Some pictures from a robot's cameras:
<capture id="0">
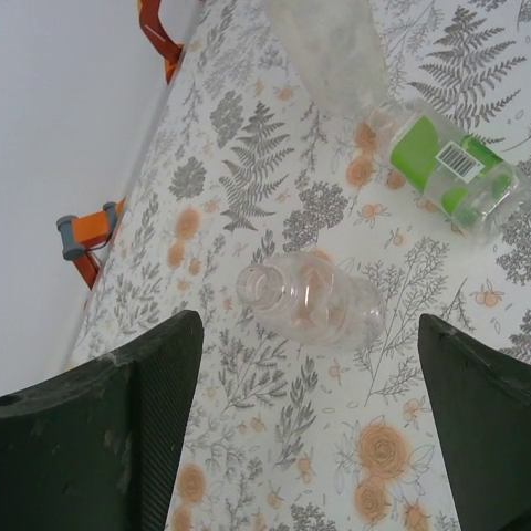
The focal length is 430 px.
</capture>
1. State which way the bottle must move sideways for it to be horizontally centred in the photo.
left
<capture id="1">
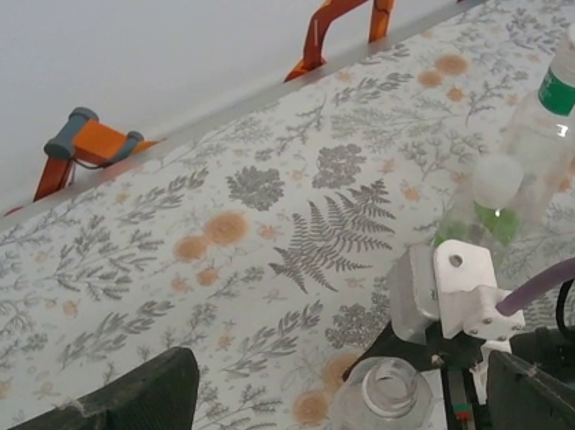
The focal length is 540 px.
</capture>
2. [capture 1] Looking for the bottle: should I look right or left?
right
